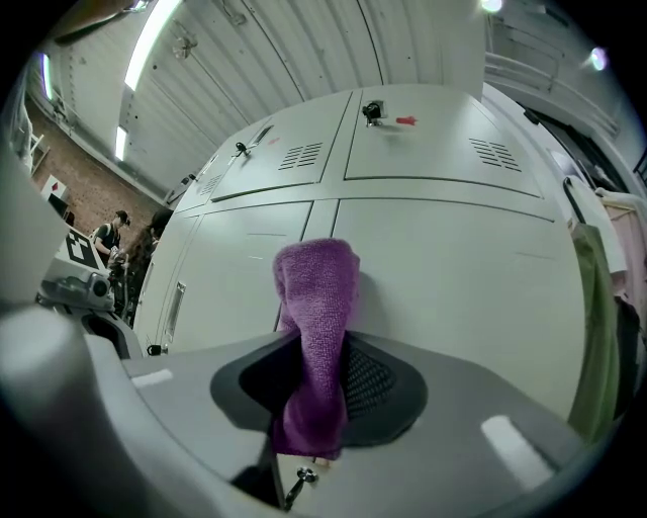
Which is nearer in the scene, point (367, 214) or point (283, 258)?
point (283, 258)

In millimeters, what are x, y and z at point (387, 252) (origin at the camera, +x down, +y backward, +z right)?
(-3, -125, 57)

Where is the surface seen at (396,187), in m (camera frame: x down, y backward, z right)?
(-0.073, -0.145, 0.081)

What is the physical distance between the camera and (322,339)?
82 millimetres

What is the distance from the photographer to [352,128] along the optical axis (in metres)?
0.219

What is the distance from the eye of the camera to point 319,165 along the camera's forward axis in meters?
0.201

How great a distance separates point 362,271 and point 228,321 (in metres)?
0.158

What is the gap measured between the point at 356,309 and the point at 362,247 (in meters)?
0.054

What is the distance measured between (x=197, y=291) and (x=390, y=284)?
0.857ft

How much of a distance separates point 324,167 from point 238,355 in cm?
22.4

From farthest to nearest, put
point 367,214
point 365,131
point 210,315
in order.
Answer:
point 365,131, point 210,315, point 367,214

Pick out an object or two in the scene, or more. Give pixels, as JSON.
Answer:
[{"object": "red tag", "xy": [404, 120]}]

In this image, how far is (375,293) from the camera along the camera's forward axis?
0.379 ft

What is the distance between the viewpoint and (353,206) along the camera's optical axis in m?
0.154

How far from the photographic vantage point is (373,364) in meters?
0.063

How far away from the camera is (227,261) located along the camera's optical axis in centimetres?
19.1

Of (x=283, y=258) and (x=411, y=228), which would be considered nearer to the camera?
(x=283, y=258)

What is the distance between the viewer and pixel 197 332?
0.166m
